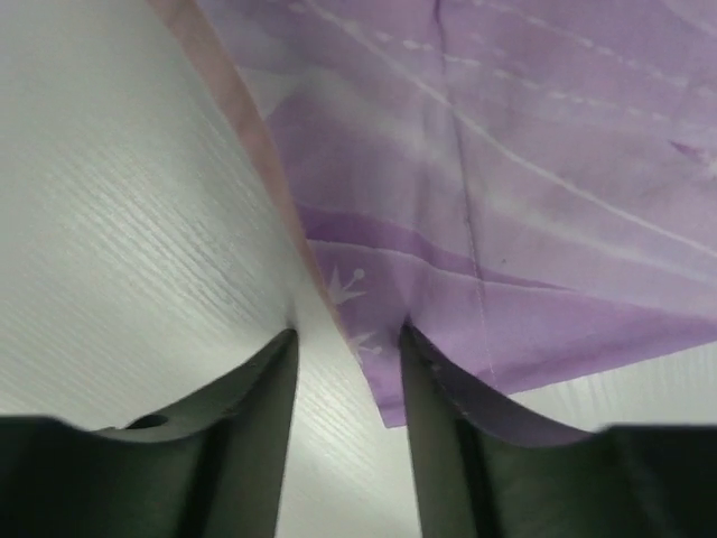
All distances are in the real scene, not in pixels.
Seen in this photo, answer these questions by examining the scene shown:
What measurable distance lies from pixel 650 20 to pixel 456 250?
69mm

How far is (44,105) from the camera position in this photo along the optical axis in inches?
3.77

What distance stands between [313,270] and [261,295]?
1.8cm

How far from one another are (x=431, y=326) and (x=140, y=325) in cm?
9.3

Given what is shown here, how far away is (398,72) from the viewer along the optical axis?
9.9 centimetres

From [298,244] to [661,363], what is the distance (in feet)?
0.498

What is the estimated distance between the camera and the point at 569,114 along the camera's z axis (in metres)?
0.108

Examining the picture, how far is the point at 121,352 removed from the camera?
142mm

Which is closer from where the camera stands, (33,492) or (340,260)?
(33,492)

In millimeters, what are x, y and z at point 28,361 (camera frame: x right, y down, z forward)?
(-107, 29, 141)

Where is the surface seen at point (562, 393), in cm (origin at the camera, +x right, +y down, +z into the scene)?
(8.3, 4.9, 17.7)

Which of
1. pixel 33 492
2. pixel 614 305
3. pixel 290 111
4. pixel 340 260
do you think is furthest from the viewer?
pixel 614 305

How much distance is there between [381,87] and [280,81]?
23 millimetres

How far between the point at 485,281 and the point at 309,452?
10.6 cm

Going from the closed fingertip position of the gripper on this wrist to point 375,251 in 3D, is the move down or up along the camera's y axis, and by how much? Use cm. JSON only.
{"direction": "up", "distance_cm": 2.6}

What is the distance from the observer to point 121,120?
99 millimetres

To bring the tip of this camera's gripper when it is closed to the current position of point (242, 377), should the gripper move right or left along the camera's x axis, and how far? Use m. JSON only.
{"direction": "left", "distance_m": 0.022}

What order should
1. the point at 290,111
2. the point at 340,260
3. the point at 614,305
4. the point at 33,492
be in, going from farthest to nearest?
1. the point at 614,305
2. the point at 340,260
3. the point at 290,111
4. the point at 33,492

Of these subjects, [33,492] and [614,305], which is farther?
[614,305]

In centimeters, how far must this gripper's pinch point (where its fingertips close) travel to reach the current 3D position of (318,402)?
3.5

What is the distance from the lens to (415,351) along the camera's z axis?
0.384ft

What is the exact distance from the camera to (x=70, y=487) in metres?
0.035

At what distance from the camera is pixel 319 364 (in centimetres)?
15.3

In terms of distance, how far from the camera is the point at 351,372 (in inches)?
6.17

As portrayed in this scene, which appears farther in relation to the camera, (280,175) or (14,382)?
(14,382)

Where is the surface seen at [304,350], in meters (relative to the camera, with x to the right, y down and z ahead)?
(-0.018, 0.026, 0.148)

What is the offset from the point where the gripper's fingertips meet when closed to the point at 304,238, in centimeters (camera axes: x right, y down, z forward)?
(-1.1, -3.0, -2.8)
